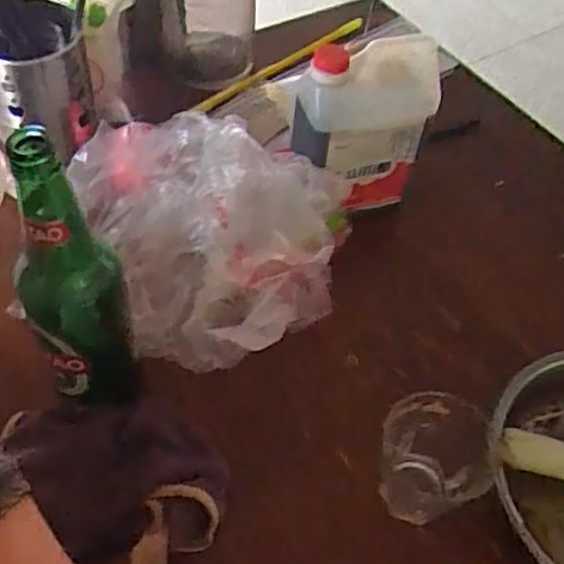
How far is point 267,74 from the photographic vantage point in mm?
816

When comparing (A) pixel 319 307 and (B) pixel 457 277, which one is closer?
(A) pixel 319 307

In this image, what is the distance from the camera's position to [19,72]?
560 millimetres

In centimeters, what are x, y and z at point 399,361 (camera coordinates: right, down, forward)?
(10.3, 6.9, 60.2)

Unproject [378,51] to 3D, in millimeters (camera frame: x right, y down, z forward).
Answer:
(80, -192, 572)

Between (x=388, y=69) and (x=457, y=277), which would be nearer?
(x=388, y=69)

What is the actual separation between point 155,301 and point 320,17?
49.9 cm

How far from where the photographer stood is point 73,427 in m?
0.50

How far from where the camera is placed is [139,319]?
59.0 centimetres

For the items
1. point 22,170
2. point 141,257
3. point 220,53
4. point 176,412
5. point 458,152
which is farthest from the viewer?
point 220,53

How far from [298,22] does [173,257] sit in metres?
0.44

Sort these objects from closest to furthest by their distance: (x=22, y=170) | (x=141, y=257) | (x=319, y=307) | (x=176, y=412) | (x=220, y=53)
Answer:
(x=22, y=170)
(x=176, y=412)
(x=319, y=307)
(x=141, y=257)
(x=220, y=53)

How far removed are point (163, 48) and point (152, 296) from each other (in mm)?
355

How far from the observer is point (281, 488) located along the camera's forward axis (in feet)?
1.75

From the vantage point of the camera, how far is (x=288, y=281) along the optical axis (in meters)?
0.52

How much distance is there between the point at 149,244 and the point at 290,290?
163mm

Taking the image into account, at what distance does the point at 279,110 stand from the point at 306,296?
289 mm

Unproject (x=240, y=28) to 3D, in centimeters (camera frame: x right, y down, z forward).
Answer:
(-5.0, -30.7, 82.3)

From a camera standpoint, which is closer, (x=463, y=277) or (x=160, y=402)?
(x=160, y=402)

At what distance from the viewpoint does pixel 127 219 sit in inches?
24.20

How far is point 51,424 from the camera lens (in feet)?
1.66

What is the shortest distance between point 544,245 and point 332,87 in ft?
0.95

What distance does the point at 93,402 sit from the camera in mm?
518
